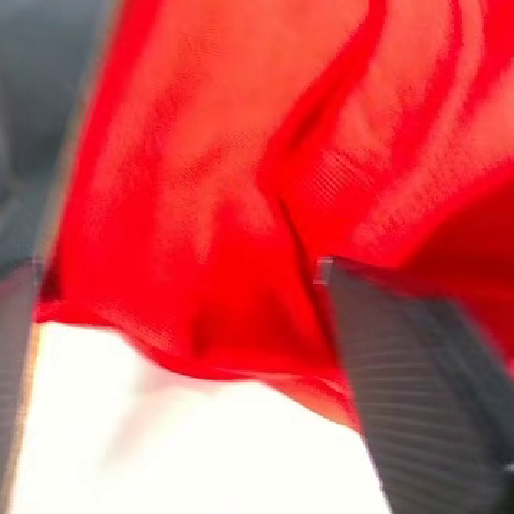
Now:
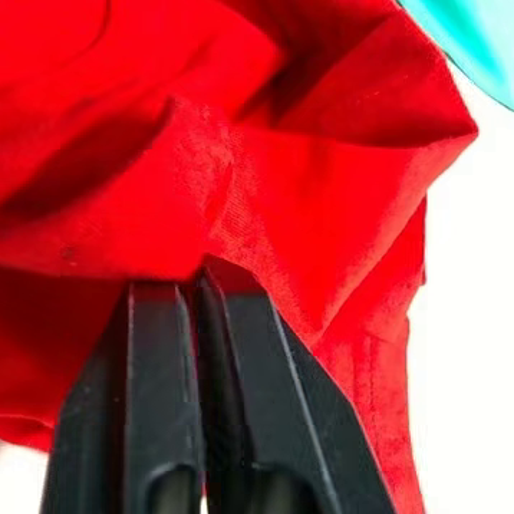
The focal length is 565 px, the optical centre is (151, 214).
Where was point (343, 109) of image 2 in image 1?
out of view
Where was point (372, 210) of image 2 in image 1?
out of view
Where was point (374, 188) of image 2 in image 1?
out of view
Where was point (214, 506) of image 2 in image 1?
on the gripper
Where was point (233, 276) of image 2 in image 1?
on the gripper
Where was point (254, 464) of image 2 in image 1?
on the gripper
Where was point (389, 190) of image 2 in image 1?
out of view
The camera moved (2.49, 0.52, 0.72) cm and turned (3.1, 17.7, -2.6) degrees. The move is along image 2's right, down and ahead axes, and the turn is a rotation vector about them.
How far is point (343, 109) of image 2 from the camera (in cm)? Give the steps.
Same point in image 1: out of view, so can't triangulate
Depth ≈ 16.0 cm
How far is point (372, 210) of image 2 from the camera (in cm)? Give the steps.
Same point in image 1: out of view, so can't triangulate
Depth ≈ 14.3 cm
